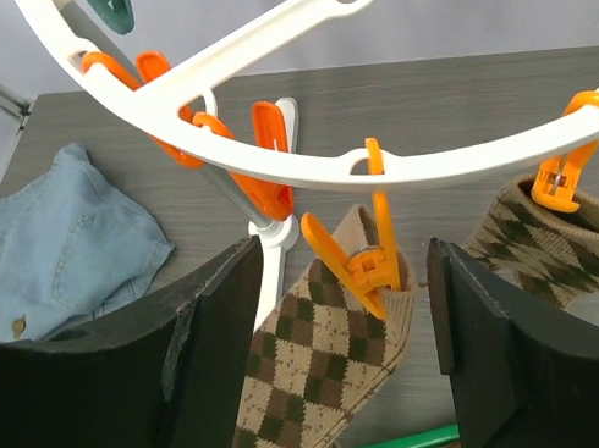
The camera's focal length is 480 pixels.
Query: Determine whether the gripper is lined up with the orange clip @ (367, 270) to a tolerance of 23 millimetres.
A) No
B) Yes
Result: A
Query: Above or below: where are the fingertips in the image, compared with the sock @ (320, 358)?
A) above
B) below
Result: A
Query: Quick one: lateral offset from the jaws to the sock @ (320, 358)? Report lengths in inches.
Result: left 0.5 inches
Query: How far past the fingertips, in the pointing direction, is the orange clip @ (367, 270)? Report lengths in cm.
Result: 1.8 centimetres
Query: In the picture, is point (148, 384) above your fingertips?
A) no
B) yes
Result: A
